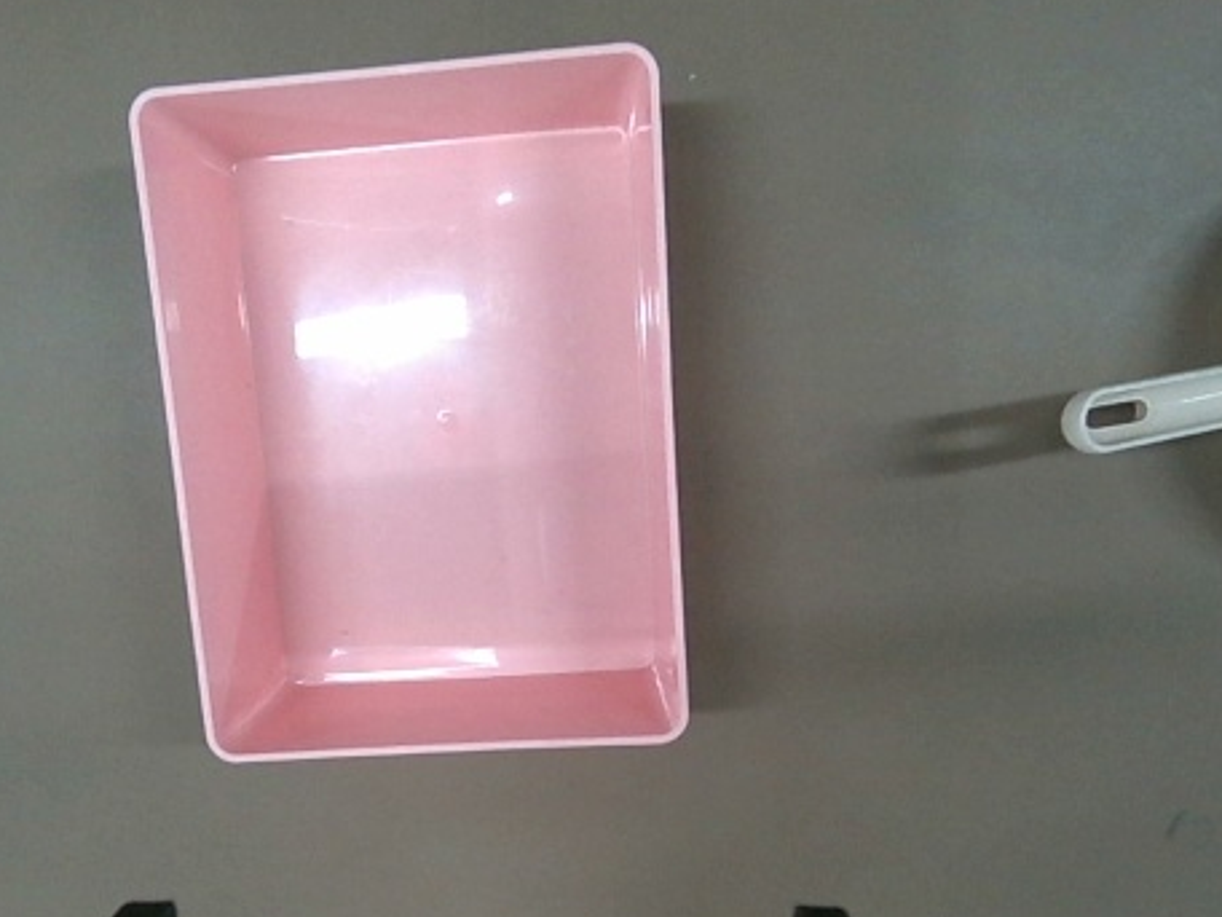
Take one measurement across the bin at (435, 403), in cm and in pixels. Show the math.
Physical size: about 32.5 cm
Edge pixels: (393, 68), (428, 748)
Apparent size = sqrt((428 - 393)^2 + (748 - 68)^2) = 681 px
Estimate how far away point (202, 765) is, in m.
0.63
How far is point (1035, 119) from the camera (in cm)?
54.7
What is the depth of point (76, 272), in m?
0.58
